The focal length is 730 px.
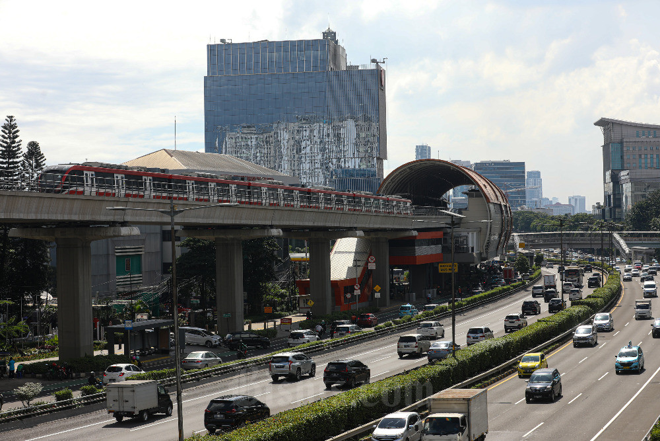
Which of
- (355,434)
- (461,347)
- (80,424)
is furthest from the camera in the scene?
(461,347)

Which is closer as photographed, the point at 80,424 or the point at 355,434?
the point at 355,434

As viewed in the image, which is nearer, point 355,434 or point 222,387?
point 355,434

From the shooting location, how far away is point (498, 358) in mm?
48125

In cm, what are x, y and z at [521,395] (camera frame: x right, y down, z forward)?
(1046, 954, 4012)

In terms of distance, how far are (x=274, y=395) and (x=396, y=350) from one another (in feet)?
70.2

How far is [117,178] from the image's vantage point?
50.7 meters

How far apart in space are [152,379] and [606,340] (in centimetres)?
3867

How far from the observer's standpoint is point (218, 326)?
68.9m

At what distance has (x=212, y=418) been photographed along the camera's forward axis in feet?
104

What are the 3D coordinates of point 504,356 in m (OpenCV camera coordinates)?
(11.69, 9.11, 49.09)

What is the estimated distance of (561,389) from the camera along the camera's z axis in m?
40.0

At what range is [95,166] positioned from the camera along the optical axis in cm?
4922

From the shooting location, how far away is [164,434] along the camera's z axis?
107 feet

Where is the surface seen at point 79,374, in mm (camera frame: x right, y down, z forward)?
(-16743, 10279, 49000)

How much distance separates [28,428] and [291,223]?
3889 centimetres

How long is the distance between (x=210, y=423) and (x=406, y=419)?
8.77 m

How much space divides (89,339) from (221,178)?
1936 cm

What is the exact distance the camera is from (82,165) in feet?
157

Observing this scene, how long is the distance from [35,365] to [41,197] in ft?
44.5

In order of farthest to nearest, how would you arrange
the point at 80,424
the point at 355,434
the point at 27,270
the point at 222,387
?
1. the point at 27,270
2. the point at 222,387
3. the point at 80,424
4. the point at 355,434

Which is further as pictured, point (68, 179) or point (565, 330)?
point (565, 330)

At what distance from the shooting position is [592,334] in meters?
58.2
